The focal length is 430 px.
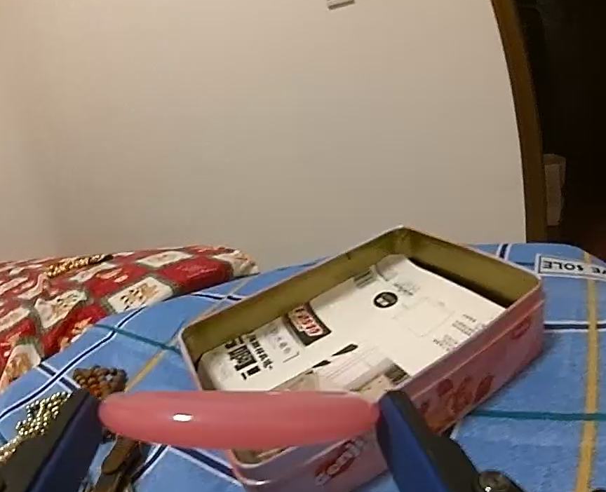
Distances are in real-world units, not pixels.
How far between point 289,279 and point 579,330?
0.21m

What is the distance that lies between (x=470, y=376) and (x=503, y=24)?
1.13 m

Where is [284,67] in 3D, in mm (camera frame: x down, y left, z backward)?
(-567, 43, -1284)

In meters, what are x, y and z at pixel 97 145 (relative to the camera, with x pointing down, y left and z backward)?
(-0.463, 0.887, -1.710)

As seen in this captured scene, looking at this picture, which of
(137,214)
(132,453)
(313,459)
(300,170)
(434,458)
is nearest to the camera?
(434,458)

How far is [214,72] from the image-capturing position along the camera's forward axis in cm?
137.4

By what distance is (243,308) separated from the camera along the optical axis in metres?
0.30

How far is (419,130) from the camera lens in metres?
1.21

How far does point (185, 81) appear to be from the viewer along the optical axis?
4.682ft

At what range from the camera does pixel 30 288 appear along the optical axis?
0.65m

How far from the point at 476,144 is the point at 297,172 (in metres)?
0.59

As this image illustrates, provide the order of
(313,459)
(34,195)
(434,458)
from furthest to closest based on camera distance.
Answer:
(34,195) > (313,459) > (434,458)

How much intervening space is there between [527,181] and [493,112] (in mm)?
224

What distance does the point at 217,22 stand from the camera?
1.29 m

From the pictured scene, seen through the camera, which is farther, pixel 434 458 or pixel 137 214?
pixel 137 214

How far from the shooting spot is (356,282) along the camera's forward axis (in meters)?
0.34

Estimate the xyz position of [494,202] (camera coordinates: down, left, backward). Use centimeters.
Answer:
(-14.0, -58.6, -121.2)

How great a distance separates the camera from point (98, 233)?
1.95 meters

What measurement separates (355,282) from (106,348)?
227 mm

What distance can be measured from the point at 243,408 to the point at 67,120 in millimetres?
2028

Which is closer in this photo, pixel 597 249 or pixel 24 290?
pixel 24 290

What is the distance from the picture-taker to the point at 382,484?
0.601 feet
